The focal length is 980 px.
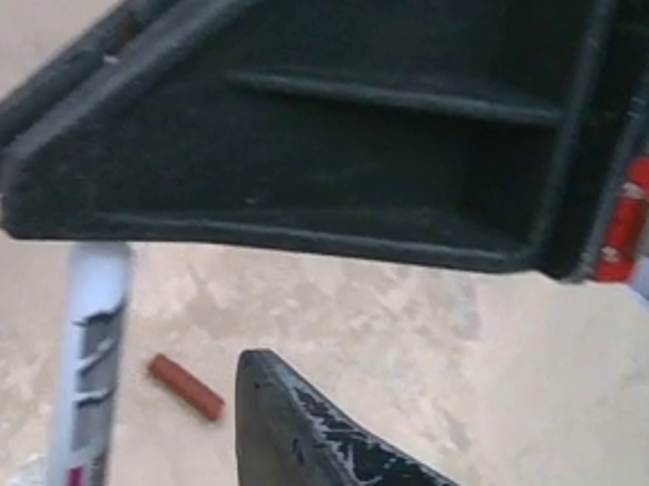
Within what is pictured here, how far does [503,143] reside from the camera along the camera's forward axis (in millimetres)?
155

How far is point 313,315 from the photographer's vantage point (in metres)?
0.537

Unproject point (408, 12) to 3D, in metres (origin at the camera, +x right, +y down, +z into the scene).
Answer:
(0.011, -0.033, 0.146)

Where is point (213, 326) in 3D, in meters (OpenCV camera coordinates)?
(-0.059, 0.043, 0.506)

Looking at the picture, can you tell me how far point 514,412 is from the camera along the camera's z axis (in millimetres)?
554

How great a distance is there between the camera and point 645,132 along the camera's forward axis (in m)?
0.148

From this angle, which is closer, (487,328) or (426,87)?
(426,87)

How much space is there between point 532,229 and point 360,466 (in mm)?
64

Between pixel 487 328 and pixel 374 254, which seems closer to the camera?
pixel 374 254

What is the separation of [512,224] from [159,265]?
14.84 inches

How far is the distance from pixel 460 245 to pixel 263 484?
51 millimetres

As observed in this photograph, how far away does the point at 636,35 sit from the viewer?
0.470ft

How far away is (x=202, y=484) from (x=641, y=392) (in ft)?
0.905

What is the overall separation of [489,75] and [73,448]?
0.282ft

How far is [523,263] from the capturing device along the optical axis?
6.11 inches

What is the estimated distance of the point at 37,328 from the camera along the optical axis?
46.2 centimetres

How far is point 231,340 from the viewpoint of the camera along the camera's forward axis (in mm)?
506

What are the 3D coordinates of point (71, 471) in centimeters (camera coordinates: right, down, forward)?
(-4.0, 3.6, 15.0)

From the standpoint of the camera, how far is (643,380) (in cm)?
60.7

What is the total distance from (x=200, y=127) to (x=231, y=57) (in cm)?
1.1
